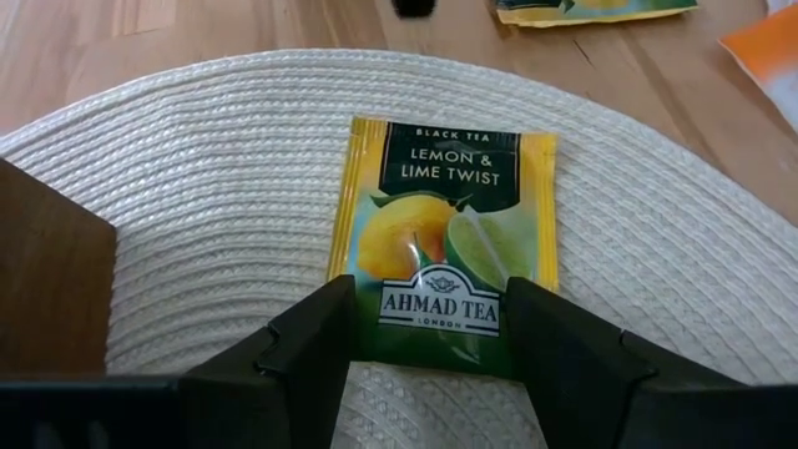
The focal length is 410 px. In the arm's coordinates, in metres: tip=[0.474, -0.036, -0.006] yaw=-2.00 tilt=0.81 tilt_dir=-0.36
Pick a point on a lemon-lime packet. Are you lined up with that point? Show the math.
Lemon-lime packet: pixel (444, 220)
Going straight down, the gripper lands at: (438, 298)
Error right in the image ~ 0.002 m
Error up in the image ~ 0.019 m
Image right, in the arm's axes = (cos(yaw), sin(yaw)) = (cos(-2.00), sin(-2.00)) = (-0.416, -0.909)
Image up, in the arm's axes = (-sin(yaw), cos(yaw)) = (0.909, -0.416)
Move = error right * image right + error up * image up = 0.002 * (-0.416, -0.909) + 0.019 * (0.909, -0.416) = (0.016, -0.010) m
Goal = tip + move = (0.474, -0.036) + (0.016, -0.010) = (0.490, -0.046) m
Distance to move = sqrt(0.016**2 + (-0.010)**2) = 0.019 m
Lined up (within 0.02 m)? 0.019 < 0.02, so yes
